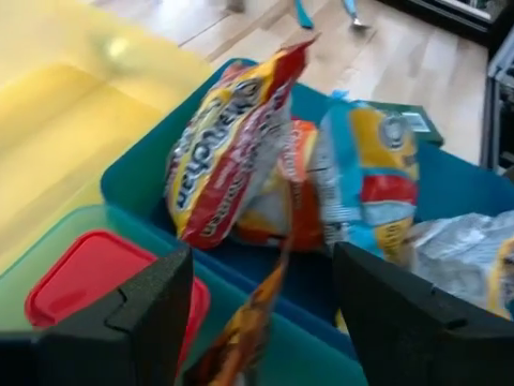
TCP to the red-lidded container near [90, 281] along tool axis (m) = 0.021
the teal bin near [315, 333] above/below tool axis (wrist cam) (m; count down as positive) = +0.057
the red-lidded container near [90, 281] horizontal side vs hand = left
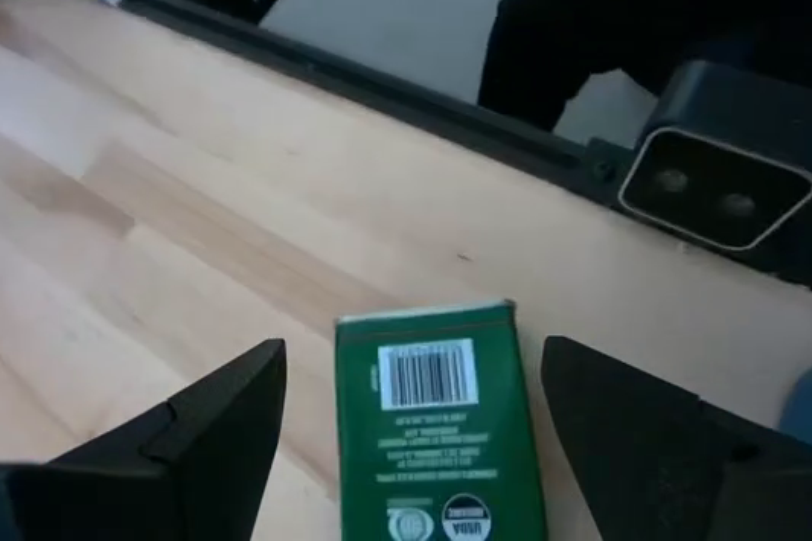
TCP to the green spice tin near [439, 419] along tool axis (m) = 0.023
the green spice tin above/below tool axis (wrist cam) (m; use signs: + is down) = +0.034
